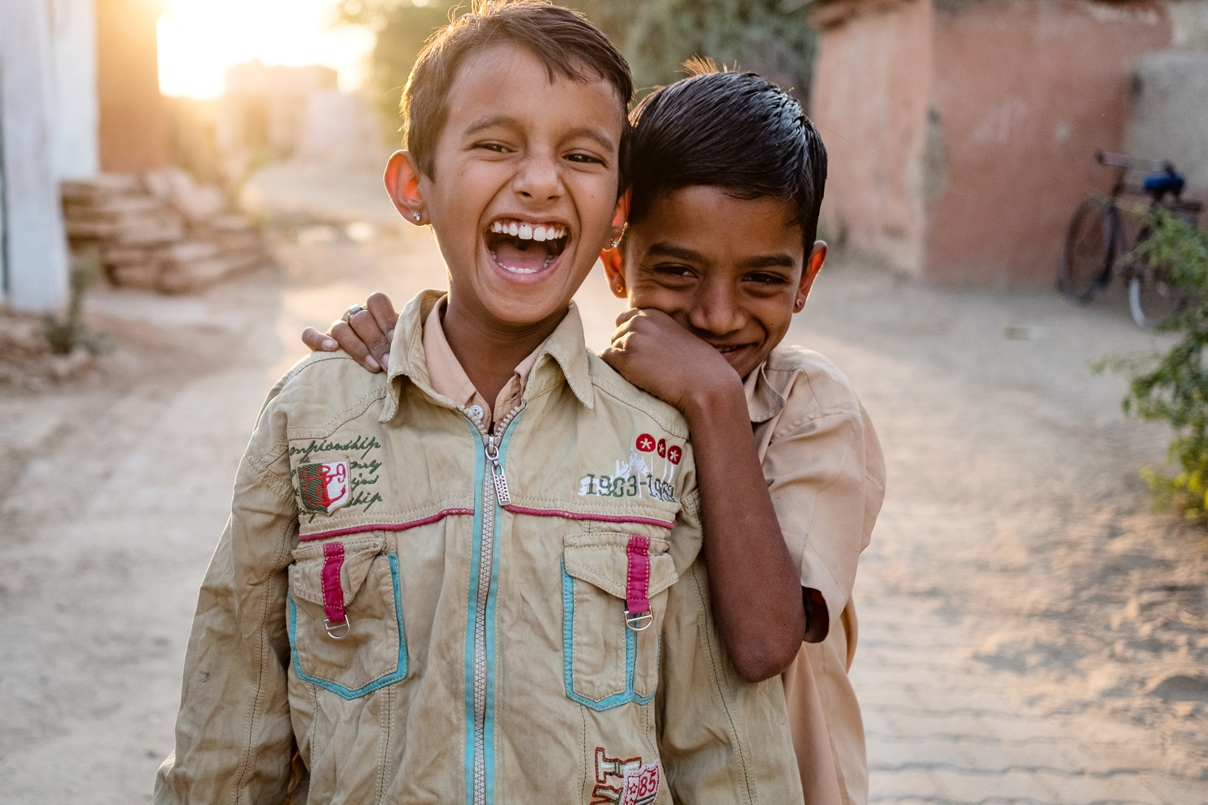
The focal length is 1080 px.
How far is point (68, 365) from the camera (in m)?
6.480
